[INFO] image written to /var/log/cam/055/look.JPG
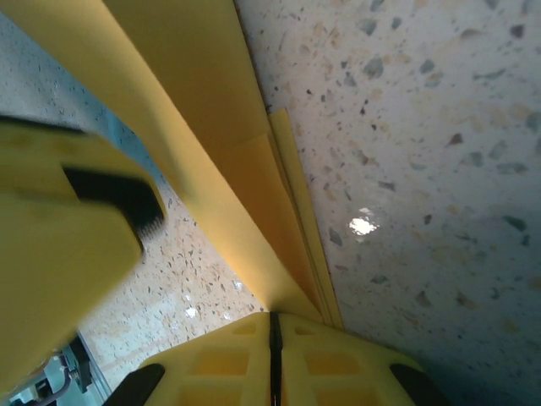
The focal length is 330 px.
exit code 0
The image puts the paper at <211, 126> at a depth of 7.4 cm.
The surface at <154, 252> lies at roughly 14.9 cm from the camera.
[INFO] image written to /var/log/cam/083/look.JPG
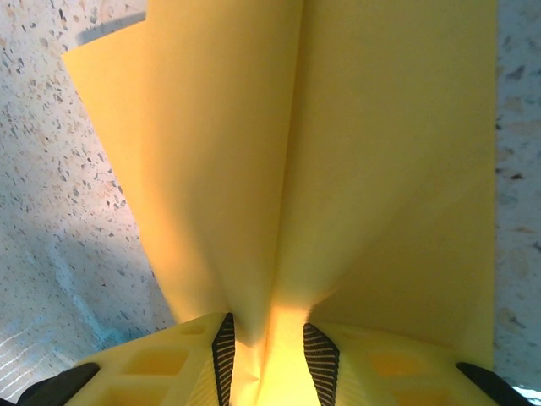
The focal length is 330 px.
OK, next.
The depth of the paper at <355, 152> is 6.4 cm.
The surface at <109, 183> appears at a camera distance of 11.0 cm.
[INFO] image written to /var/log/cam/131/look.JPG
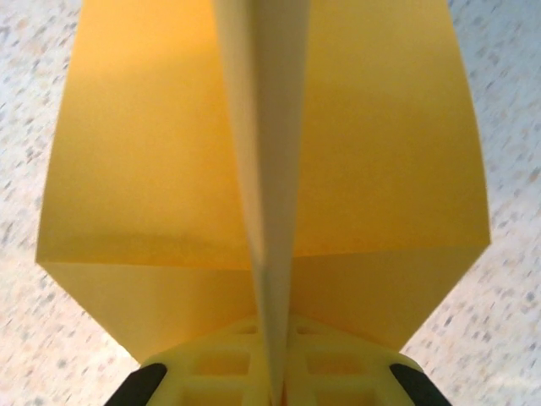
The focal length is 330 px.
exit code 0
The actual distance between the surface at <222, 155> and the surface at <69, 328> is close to 14.1 cm.
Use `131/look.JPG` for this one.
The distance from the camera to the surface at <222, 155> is 8.5 cm.
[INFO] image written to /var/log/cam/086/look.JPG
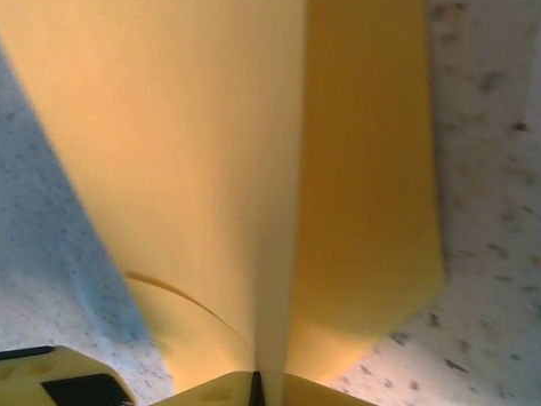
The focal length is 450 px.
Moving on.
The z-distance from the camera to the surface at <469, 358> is 8.7 cm.
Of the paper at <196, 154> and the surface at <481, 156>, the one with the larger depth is the paper at <196, 154>.
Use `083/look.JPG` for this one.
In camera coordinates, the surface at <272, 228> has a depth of 8.1 cm.
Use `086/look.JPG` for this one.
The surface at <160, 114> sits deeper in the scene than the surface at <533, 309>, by 4.7 cm.
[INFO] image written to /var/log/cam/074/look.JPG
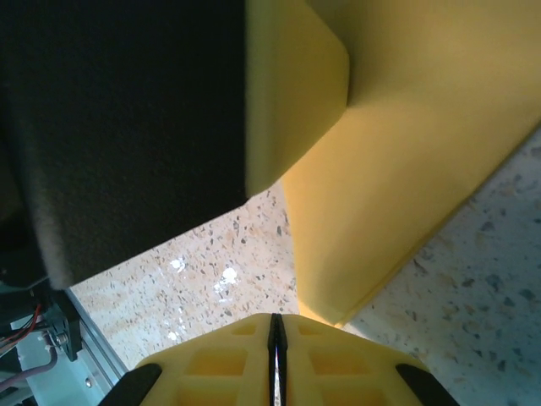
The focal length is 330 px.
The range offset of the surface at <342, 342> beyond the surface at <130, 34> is 2.9 cm.
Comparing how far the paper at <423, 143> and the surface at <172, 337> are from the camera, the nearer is the paper at <423, 143>.
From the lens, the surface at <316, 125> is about 6.8 cm away.
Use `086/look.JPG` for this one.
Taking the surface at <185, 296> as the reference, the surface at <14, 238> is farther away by 9.9 cm.
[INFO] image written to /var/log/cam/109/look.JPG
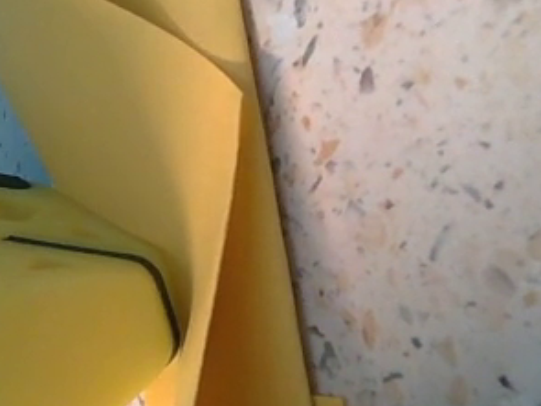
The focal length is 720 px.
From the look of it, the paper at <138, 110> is 9.6 cm from the camera.
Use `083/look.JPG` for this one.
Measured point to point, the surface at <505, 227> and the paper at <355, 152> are 2.9 cm apart.
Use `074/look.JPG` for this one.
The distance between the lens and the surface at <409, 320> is 8.5 cm.
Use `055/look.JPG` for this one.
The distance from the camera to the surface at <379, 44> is 5.7 cm.
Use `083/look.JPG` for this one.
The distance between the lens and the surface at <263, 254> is 8.5 cm.
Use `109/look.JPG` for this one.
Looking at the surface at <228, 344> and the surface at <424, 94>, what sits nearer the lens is the surface at <424, 94>.
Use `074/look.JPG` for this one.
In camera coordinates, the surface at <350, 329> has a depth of 9.8 cm.
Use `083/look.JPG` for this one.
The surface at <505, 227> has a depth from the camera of 5.7 cm.
